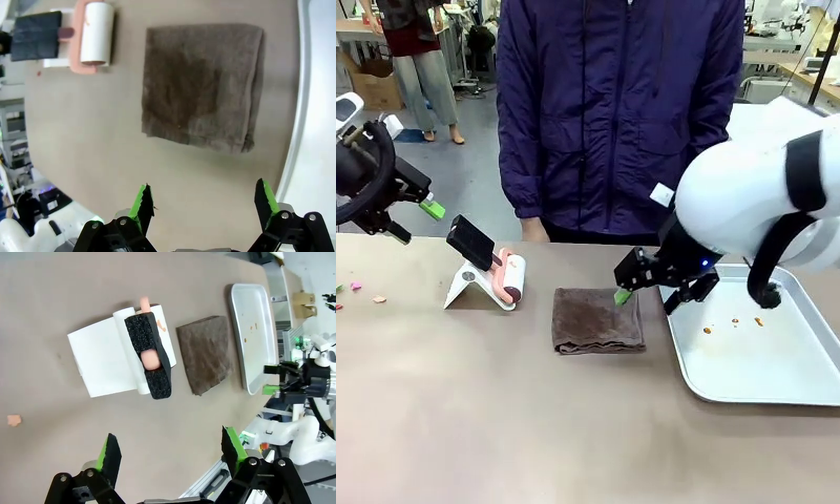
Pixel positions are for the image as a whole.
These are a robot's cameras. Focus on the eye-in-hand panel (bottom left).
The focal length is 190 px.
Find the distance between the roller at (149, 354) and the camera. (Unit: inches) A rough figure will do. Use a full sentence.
From the lens, the roller at (149, 354) is about 6 inches away.
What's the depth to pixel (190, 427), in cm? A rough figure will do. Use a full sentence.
The distance from the camera to pixel (190, 427) is 45 centimetres.
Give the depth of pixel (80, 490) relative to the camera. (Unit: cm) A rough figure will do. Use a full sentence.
The range from the camera to pixel (80, 490) is 9 centimetres.
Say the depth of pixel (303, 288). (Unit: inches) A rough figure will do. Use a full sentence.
From the lens, pixel (303, 288) is about 83 inches away.
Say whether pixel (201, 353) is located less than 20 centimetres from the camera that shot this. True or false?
false
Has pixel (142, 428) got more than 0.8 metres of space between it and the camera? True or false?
false
